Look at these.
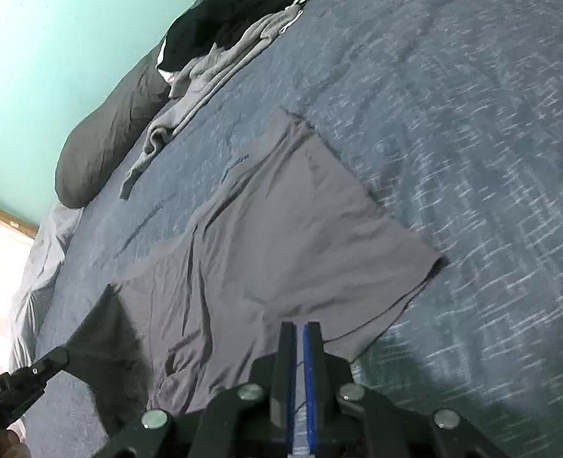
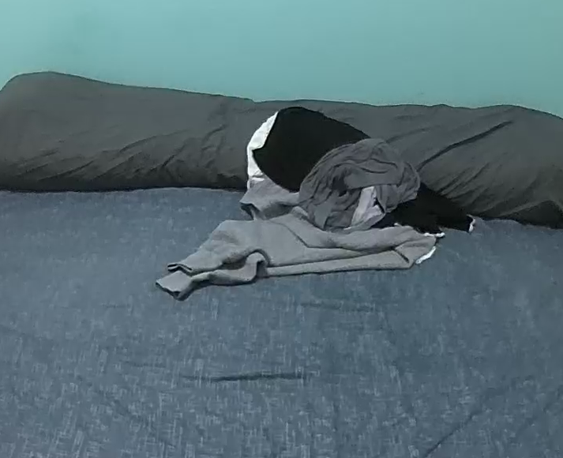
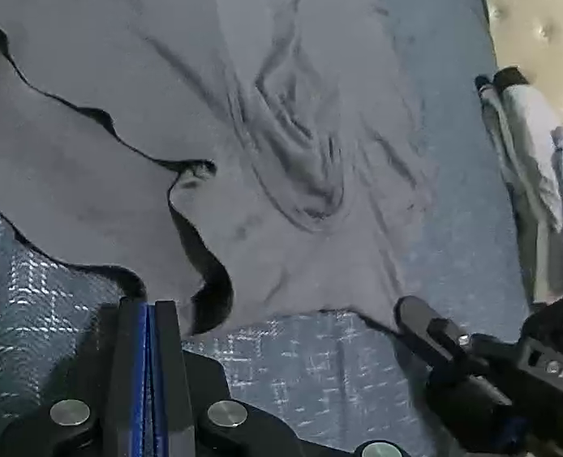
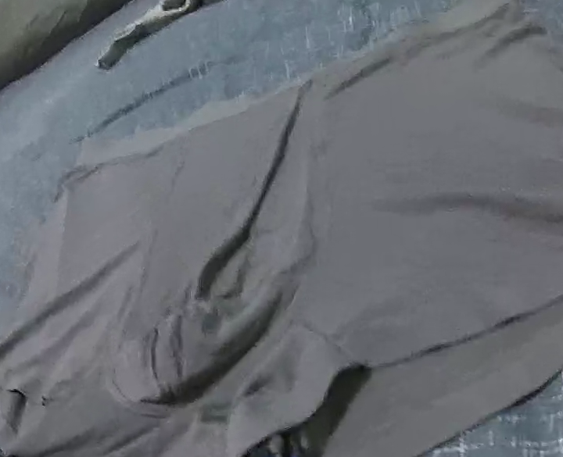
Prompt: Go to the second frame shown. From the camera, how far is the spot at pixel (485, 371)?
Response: Approximately 69 cm.

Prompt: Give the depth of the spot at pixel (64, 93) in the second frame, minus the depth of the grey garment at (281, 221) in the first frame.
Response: 93 cm.

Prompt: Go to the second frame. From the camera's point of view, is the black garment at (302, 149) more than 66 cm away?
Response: Yes.

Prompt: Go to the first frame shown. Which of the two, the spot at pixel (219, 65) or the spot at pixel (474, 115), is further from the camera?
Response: The spot at pixel (219, 65).

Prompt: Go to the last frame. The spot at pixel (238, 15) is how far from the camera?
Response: Approximately 51 cm.

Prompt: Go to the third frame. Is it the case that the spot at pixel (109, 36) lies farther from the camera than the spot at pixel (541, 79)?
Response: No.

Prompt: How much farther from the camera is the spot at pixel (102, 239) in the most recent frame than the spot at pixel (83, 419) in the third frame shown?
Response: 22 cm.

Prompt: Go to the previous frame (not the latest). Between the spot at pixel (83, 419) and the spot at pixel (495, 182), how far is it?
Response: Approximately 66 cm.

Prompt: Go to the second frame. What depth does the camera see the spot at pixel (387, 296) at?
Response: Approximately 86 cm.

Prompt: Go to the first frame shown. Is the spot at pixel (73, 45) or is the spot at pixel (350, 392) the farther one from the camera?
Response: The spot at pixel (73, 45).

